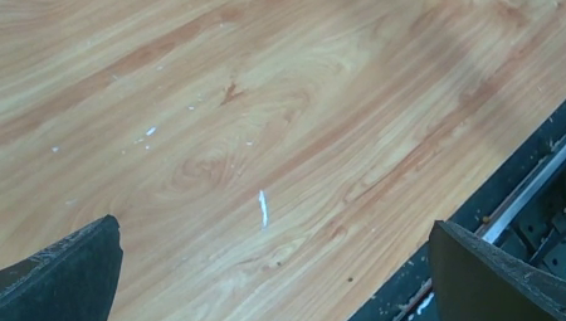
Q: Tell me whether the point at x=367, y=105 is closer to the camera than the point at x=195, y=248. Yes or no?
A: No.
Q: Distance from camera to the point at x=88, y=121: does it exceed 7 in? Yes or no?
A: Yes.
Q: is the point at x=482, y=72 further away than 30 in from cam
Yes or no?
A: No.
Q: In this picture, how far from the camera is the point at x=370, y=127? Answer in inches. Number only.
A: 19.5
